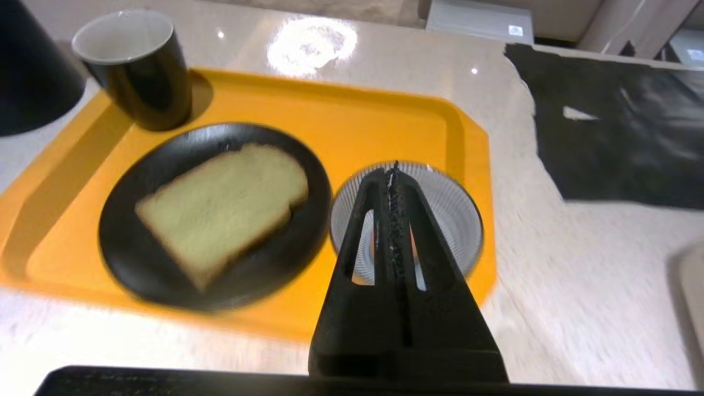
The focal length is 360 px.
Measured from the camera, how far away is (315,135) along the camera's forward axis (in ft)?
1.293

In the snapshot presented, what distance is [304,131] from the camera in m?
0.397

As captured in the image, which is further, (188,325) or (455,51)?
(455,51)

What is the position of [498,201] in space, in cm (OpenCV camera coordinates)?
(14.1, 0.0, 34.5)

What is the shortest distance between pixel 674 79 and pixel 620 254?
1.064ft

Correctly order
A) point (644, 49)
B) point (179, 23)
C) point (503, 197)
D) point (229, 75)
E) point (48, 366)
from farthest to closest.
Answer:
point (644, 49) → point (179, 23) → point (229, 75) → point (503, 197) → point (48, 366)

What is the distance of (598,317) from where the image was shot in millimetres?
281

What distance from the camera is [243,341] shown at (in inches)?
10.48

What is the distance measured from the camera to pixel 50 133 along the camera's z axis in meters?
0.389

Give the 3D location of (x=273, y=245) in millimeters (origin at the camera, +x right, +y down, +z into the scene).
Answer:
(-68, 37, 299)

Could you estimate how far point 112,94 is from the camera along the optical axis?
34.7 centimetres

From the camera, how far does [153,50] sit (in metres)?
0.324

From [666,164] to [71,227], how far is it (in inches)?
23.82

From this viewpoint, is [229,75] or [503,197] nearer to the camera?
[503,197]

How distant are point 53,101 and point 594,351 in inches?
23.05

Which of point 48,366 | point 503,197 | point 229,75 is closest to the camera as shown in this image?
point 48,366

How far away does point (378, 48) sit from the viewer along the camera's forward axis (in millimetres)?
492

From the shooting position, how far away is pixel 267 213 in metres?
0.302

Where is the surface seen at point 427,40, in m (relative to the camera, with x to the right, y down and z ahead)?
(0.104, -0.230, 0.506)

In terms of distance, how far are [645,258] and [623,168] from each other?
0.110m

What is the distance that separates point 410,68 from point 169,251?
1.177 feet

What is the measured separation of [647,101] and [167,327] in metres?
0.584

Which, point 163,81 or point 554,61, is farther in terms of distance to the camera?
point 554,61
